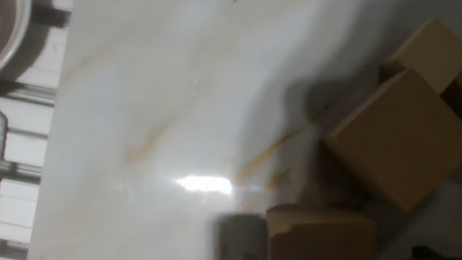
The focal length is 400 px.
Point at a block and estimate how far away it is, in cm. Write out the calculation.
Position in the image: (402, 142)
Edge pixels: (365, 102), (439, 183)
Size in the image = √((439 - 365)² + (183 - 102)²) = 110 px
Real size ≈ 5.1 cm
Depth = focal length × real size / size in the image = 400 × 5.1 / 110 = 18.5 cm
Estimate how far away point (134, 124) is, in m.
0.231
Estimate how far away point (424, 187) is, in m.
0.190
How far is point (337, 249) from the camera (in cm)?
18.9
